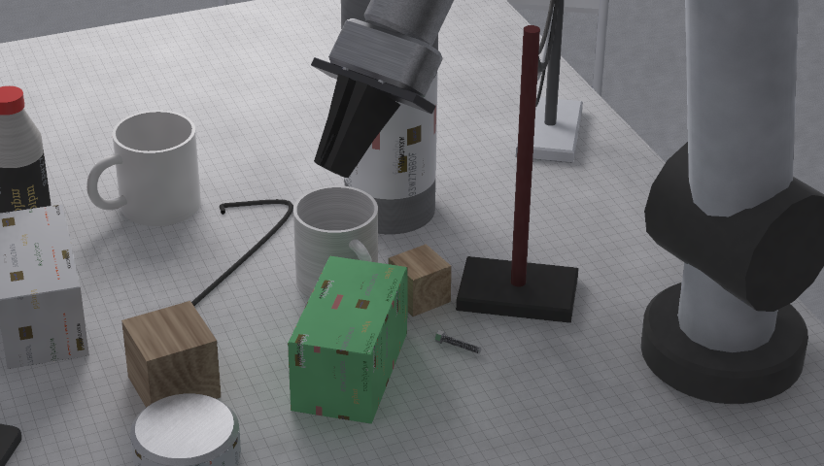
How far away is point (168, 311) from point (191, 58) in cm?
55.0

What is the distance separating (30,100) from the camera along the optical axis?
5.913 ft

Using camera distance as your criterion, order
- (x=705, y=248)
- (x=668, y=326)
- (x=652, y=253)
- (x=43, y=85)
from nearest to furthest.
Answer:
1. (x=705, y=248)
2. (x=668, y=326)
3. (x=652, y=253)
4. (x=43, y=85)

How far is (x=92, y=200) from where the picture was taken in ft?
5.182

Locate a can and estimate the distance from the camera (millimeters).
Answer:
(186,433), 1310 millimeters

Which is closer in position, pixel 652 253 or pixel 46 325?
pixel 46 325

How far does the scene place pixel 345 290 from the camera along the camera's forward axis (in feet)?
4.601

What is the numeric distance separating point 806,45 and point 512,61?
1490mm

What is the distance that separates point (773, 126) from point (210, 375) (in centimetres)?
49.4

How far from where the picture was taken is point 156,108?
179.0cm

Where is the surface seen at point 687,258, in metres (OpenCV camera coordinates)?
(0.224, 0.021, 1.367)

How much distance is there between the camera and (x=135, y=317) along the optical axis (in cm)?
139.0

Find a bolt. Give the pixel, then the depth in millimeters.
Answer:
(458, 343), 1452 millimeters

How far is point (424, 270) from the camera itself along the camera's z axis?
148.2cm

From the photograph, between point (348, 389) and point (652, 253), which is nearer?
point (348, 389)

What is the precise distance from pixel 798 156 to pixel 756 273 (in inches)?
63.91

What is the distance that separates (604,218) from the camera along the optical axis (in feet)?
5.325

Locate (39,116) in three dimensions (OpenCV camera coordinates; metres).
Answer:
(-0.393, -0.124, 1.775)

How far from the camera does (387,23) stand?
104.6 cm
